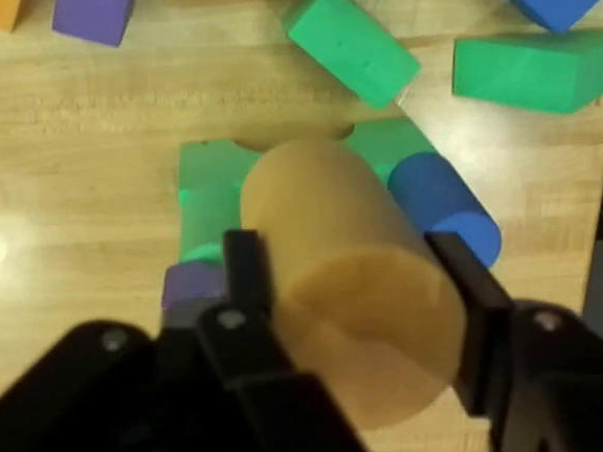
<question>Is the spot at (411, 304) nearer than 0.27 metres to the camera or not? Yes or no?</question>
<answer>Yes</answer>
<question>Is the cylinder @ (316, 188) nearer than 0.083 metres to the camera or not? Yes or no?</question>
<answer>No</answer>
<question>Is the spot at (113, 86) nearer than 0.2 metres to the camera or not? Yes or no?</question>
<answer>No</answer>
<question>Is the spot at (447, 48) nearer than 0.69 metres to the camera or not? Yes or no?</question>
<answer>Yes</answer>
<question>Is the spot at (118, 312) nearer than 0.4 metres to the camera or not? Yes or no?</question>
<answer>No</answer>
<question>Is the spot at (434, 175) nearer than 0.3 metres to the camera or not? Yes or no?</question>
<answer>No</answer>
